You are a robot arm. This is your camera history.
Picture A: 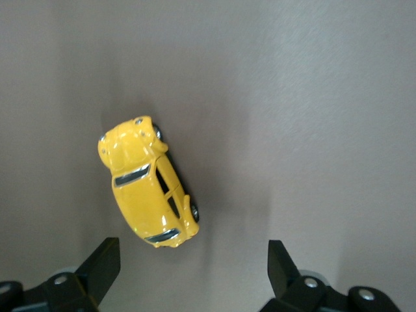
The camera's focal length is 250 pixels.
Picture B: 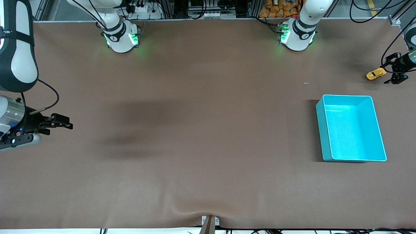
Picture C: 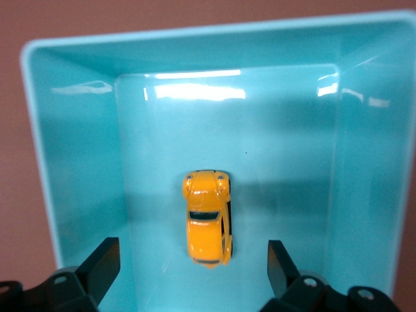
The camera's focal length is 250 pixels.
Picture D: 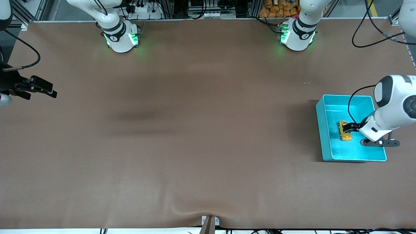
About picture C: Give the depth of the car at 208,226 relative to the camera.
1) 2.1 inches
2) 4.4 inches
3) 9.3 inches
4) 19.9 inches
3
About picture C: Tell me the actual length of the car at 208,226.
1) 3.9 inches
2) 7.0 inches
1
